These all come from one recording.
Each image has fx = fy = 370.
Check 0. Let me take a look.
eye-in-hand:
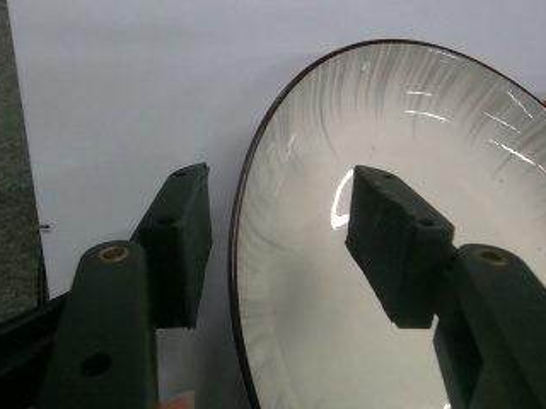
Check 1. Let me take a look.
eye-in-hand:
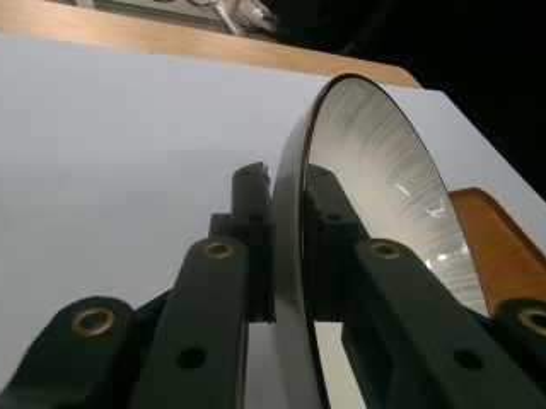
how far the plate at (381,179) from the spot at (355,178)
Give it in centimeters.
1.7 centimetres
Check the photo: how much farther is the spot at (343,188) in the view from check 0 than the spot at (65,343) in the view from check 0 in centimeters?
8.8 centimetres
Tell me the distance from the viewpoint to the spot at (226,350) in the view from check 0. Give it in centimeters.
11.0 centimetres
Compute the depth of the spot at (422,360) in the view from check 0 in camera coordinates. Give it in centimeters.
12.7 centimetres
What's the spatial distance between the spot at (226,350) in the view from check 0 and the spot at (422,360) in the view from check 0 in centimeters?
6.8 centimetres
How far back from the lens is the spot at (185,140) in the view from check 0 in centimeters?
12.7 centimetres
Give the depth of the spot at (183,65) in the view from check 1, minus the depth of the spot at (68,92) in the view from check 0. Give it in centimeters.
25.8 centimetres
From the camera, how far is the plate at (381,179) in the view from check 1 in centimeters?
20.5 centimetres
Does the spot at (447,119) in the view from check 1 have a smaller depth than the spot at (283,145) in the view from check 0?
no
